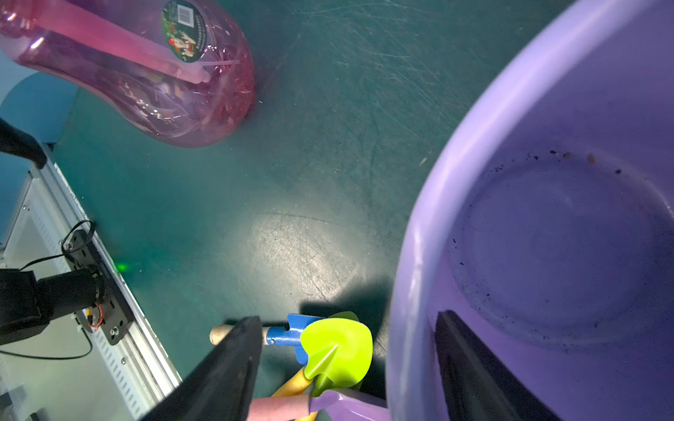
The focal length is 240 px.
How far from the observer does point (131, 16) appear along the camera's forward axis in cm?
16.6

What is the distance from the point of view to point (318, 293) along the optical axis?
0.888 feet

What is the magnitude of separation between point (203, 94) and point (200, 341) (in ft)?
1.034

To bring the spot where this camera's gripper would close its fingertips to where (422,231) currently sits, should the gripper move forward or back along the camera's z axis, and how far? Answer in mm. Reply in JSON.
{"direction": "back", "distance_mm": 22}

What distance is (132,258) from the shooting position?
389 mm

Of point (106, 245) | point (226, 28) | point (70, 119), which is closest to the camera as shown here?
point (226, 28)

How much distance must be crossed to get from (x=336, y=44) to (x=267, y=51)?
0.090 m

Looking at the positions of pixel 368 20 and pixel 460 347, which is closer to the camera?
pixel 460 347

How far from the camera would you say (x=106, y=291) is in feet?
1.304

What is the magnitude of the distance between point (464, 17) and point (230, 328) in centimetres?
41.7

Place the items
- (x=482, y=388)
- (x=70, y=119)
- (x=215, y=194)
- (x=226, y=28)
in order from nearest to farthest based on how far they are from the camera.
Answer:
1. (x=482, y=388)
2. (x=226, y=28)
3. (x=215, y=194)
4. (x=70, y=119)

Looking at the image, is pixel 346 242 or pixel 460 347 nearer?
pixel 460 347

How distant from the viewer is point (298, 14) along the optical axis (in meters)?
0.274

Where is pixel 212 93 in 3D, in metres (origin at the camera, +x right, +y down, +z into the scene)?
(-0.114, -0.090, 0.215)

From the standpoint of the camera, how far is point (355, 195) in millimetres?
254

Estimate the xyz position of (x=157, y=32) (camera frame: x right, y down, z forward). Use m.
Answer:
(-0.135, -0.116, 0.176)

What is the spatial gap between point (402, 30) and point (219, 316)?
393 millimetres

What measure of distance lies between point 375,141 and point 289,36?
16.0 centimetres

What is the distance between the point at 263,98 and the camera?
29.2 centimetres

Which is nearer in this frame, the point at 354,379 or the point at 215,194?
the point at 354,379

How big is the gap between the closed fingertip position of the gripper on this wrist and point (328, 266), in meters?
0.174

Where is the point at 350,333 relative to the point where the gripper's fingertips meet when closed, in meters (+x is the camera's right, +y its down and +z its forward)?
(0.008, 0.076, 0.144)

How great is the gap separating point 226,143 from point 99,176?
0.966 feet

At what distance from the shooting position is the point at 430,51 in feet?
0.744

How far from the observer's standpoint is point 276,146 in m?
0.288

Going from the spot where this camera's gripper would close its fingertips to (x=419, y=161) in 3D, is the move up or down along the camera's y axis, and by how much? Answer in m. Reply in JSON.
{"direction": "up", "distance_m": 0.085}

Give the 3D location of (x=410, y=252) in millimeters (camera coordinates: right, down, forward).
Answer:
(23, 16, 74)
